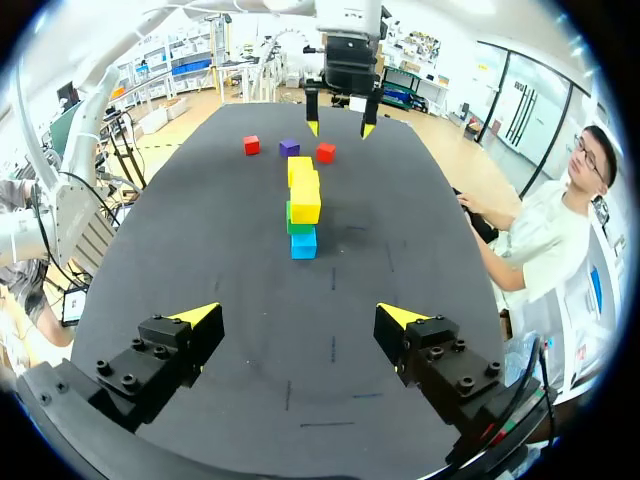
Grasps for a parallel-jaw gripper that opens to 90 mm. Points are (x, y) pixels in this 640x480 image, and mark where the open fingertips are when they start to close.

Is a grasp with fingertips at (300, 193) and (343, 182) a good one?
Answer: No

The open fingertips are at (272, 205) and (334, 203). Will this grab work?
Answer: Yes

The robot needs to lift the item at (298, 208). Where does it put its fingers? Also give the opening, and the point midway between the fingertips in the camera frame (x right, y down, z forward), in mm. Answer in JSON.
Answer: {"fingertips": [[283, 198], [324, 197]], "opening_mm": 52, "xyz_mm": [-4, -44, 261]}

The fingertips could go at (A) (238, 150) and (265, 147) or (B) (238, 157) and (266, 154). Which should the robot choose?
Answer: A

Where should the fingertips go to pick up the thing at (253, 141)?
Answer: [[240, 150], [263, 146]]

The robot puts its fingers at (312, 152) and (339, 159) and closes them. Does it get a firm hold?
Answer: Yes

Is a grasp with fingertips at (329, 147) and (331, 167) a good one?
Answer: Yes

